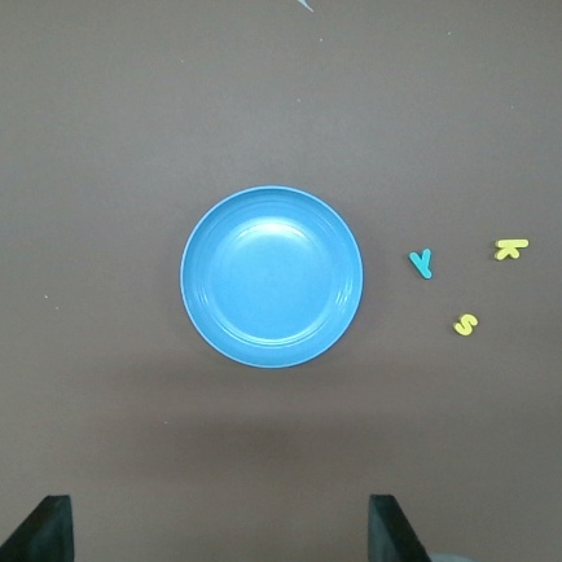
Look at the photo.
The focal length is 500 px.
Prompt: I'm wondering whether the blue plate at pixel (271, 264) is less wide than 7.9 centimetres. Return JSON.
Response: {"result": false}

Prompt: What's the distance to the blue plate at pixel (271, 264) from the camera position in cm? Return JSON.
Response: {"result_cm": 56.1}

